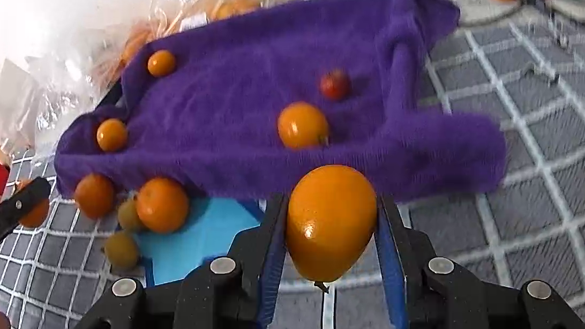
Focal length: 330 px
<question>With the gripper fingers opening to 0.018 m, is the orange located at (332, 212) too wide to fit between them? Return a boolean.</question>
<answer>True</answer>
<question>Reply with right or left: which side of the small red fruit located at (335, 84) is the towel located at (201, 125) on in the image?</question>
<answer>Left.</answer>
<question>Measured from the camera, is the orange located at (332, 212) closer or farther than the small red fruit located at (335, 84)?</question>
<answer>Closer.</answer>
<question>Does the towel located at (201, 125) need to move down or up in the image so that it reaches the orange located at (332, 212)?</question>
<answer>Down.</answer>
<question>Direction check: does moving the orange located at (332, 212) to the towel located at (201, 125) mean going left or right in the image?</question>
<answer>Left.</answer>
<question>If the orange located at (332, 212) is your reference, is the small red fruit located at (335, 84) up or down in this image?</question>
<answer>Up.</answer>
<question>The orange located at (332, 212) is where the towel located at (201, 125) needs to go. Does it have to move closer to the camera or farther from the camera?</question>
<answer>Closer.</answer>
